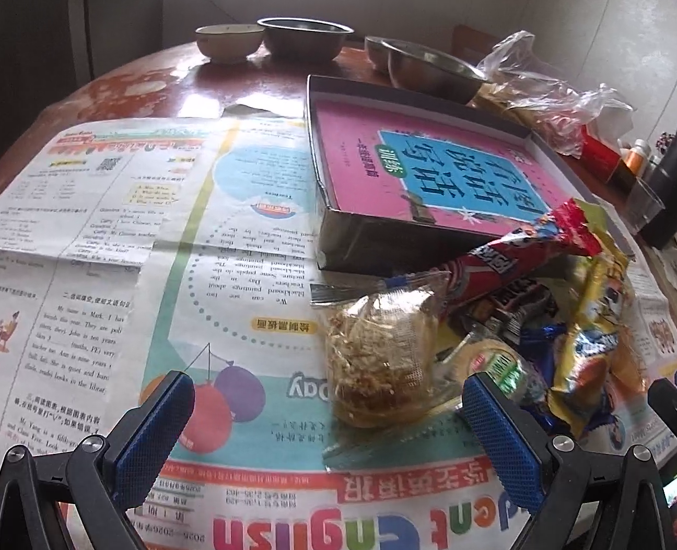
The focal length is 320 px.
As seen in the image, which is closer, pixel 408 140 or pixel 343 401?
pixel 343 401

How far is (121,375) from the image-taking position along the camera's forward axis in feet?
0.38

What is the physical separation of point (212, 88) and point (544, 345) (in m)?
0.42

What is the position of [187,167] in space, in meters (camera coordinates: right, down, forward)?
(-0.115, -0.083, 0.218)

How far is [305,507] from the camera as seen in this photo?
10.1 centimetres

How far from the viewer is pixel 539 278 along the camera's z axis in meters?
0.21

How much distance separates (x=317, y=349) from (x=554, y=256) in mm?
136

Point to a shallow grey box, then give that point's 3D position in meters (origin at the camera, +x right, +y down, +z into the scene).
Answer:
(339, 233), at (0.000, -0.020, 0.157)

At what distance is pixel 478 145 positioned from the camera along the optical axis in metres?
0.32

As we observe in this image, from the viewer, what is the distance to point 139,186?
19.6cm

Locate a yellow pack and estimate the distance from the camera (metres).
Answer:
(595, 337), 0.120 metres

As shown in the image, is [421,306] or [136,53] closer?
[421,306]

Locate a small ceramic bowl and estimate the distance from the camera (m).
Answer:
(229, 39), 0.357 m

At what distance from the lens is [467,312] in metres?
0.16

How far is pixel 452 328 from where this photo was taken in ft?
0.55

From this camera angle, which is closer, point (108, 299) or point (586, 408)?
point (586, 408)

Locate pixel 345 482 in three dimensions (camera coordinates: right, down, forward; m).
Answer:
(0.003, 0.083, 0.110)

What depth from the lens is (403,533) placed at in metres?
0.10

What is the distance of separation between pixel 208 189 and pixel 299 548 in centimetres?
21.0

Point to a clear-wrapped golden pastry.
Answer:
[378,358]

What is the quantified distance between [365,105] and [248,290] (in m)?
0.26

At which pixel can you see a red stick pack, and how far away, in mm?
[511,259], 150 mm
